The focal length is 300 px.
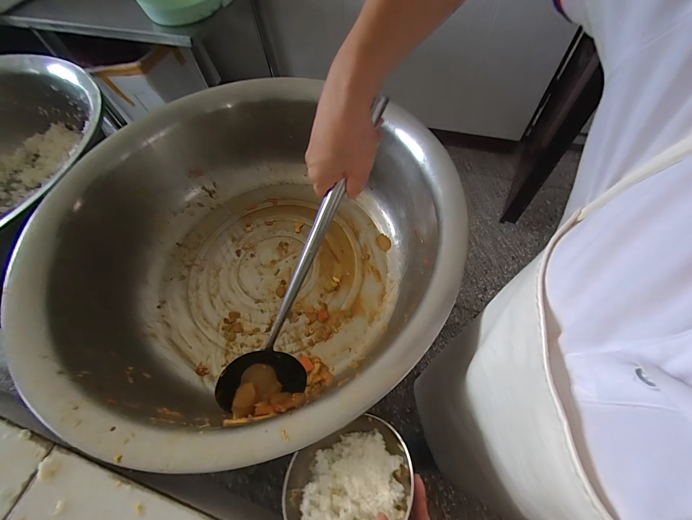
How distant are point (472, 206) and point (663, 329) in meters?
1.664

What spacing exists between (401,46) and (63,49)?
1.979 m

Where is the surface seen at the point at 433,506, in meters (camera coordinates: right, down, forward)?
(0.300, 0.841, 1.038)

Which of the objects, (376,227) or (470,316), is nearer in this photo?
(376,227)

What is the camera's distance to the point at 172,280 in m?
0.751

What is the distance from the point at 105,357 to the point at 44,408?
16.9 cm

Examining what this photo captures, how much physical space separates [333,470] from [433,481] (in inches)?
37.38

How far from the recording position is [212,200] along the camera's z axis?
0.862 metres

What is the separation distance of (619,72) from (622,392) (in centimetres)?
19.1

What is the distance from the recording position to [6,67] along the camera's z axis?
2.825ft

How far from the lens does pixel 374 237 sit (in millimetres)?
781

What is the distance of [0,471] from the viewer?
0.376m

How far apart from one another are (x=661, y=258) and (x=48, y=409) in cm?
62.0

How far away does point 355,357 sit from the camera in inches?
24.18

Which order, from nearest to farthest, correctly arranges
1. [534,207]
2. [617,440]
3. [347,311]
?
[617,440] < [347,311] < [534,207]

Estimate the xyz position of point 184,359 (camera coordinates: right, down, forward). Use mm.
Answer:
(-343, 211, 645)

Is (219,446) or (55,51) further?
(55,51)

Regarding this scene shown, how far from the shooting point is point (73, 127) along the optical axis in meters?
0.989

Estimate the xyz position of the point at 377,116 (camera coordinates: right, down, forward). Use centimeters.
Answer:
(2.9, -13.3, 28.3)

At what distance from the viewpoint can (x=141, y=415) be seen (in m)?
0.423

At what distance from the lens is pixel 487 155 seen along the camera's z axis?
1847mm

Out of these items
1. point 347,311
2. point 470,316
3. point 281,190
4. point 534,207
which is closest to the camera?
point 347,311

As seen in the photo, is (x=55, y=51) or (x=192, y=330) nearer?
(x=192, y=330)
